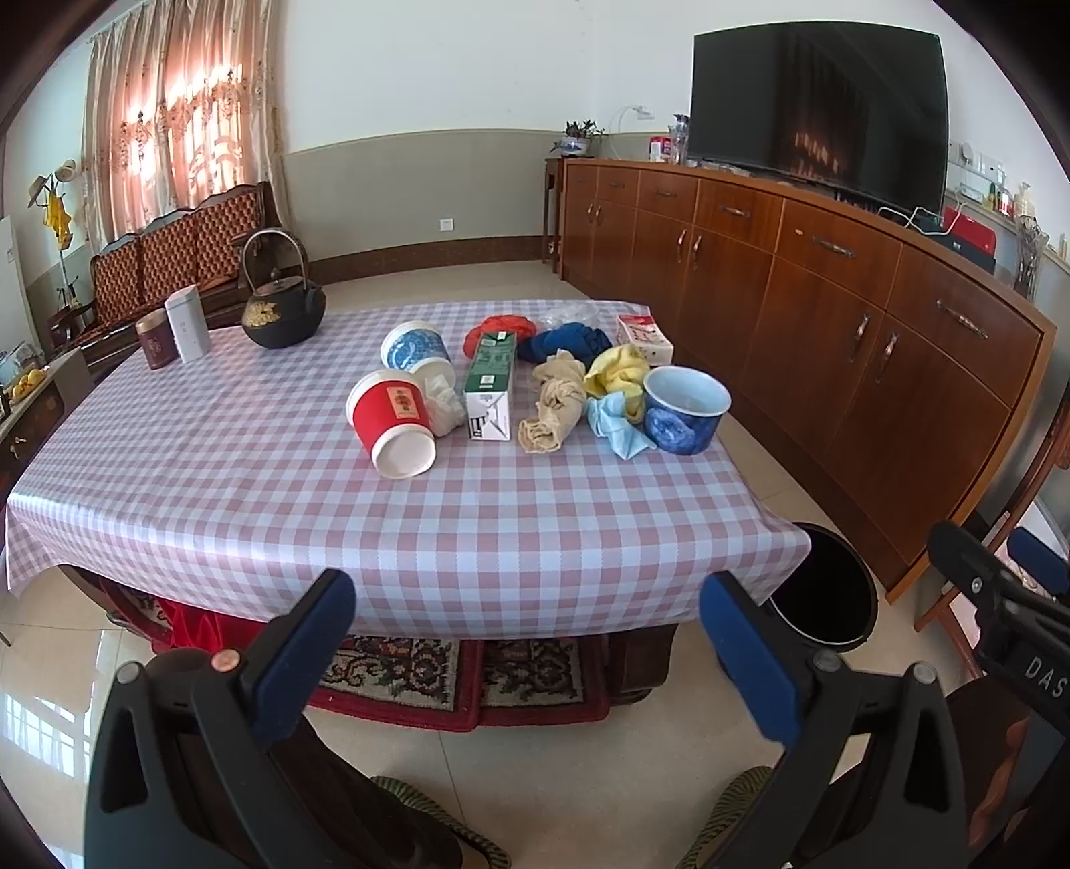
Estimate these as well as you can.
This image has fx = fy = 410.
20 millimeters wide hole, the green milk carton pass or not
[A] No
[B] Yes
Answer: [A]
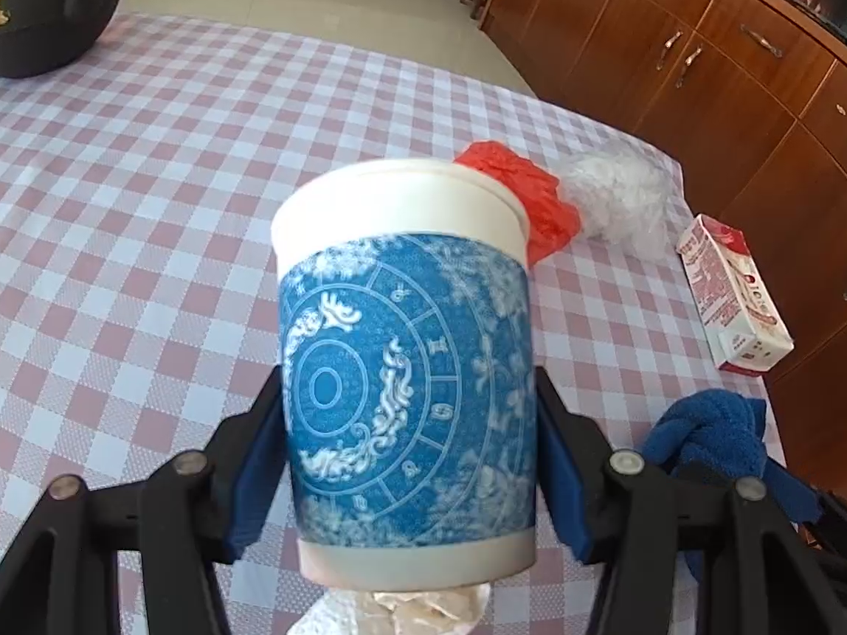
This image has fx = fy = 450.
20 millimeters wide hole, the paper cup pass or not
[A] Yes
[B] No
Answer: [B]
